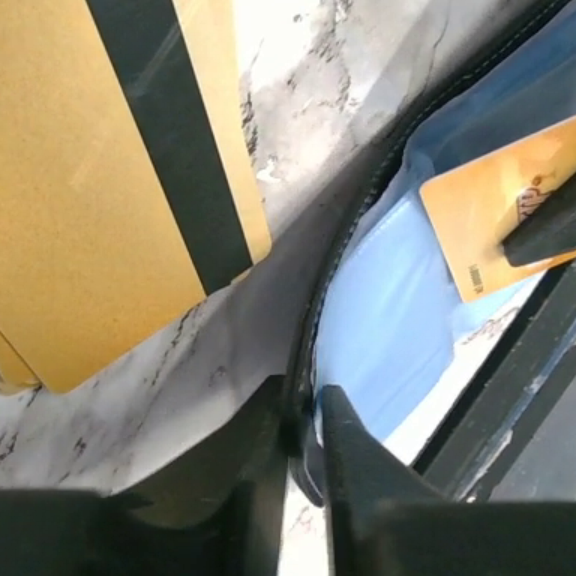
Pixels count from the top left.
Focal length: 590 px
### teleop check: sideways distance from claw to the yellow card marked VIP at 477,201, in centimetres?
From here, 4.6 centimetres right.

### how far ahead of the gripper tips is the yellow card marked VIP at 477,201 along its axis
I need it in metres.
Roughly 0.041 metres.

